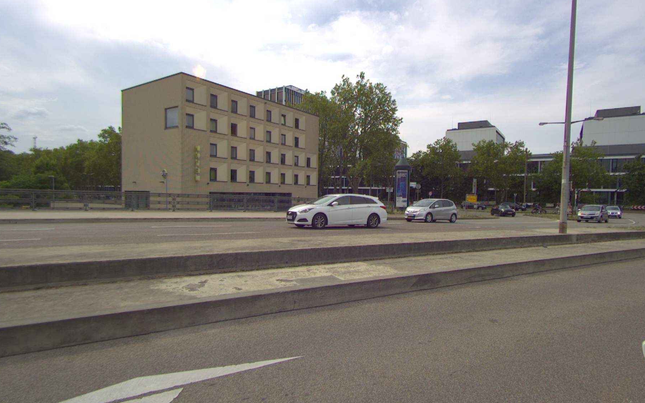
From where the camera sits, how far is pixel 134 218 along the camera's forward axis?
16121 millimetres

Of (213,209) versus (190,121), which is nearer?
(213,209)

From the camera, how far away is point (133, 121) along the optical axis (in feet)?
141

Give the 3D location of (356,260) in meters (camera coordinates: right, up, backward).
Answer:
(0.63, -1.06, -6.55)

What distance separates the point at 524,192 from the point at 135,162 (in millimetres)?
70807

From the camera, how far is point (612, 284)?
6.45 metres

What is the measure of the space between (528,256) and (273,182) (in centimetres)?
4400

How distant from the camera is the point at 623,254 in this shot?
34.3ft

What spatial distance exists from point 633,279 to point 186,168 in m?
38.3

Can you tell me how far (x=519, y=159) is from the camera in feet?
239

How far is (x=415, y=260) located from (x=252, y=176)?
41.9 metres

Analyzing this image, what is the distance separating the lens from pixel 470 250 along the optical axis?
8.41 meters

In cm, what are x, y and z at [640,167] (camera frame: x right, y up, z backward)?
(5625, 576, -6308)

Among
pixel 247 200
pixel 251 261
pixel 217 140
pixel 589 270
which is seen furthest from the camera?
pixel 217 140

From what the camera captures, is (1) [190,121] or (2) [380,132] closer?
(1) [190,121]

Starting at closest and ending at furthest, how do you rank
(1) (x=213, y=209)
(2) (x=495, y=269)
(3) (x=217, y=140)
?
(2) (x=495, y=269), (1) (x=213, y=209), (3) (x=217, y=140)

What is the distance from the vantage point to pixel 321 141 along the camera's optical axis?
69.4m

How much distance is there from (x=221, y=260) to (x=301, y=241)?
73.0 inches

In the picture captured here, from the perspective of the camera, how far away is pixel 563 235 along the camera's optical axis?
11446 millimetres

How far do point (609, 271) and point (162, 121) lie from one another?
41.2 meters

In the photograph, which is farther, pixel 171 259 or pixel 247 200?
pixel 247 200

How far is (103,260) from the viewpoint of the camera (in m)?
4.86

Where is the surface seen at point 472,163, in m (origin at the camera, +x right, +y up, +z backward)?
(32.91, 7.94, -77.70)
